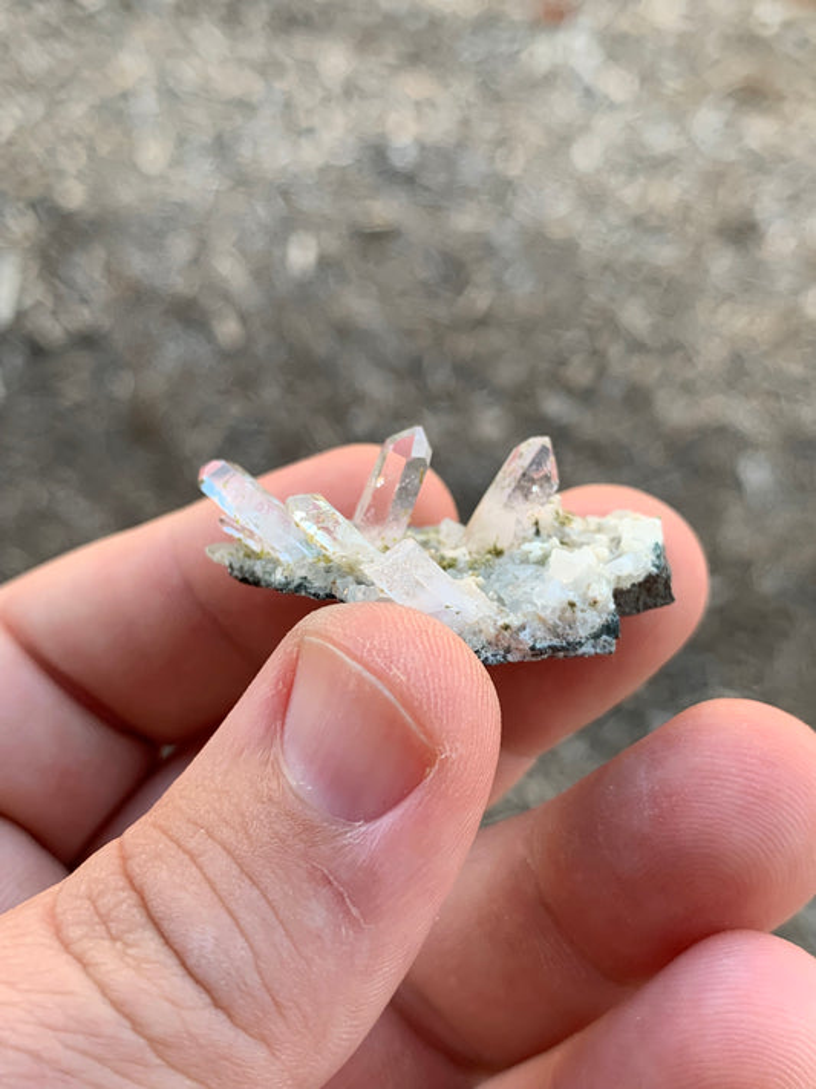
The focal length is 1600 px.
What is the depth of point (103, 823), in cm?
16.5
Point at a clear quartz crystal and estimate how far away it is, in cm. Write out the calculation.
Position in the image: (426, 585)
Endpoints: (374, 558), (490, 618)
Apparent size = √((490 − 374)² + (618 − 558)²) = 131 px
True size ≈ 1.0 cm
Depth = focal length × true size / apparent size = 1600 × 1.0 / 131 = 12.2 cm
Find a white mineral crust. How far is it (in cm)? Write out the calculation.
Position in the image: (449, 561)
Endpoints: (224, 519), (669, 588)
Apparent size = √((669 − 224)² + (588 − 519)²) = 450 px
True size ≈ 3.7 cm
Depth = focal length × true size / apparent size = 1600 × 3.7 / 450 = 13.2 cm
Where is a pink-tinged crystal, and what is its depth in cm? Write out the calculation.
Position in the image: (253, 512)
Endpoints: (204, 466), (300, 558)
Apparent size = √((300 − 204)² + (558 − 466)²) = 133 px
True size ≈ 1.1 cm
Depth = focal length × true size / apparent size = 1600 × 1.1 / 133 = 13.2 cm
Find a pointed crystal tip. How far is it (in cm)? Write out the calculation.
Position in the image: (394, 487)
Endpoints: (372, 542), (417, 426)
Apparent size = √((417 − 372)² + (542 − 426)²) = 124 px
True size ≈ 1.1 cm
Depth = focal length × true size / apparent size = 1600 × 1.1 / 124 = 14.2 cm
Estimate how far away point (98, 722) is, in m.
0.165
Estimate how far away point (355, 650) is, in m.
0.111
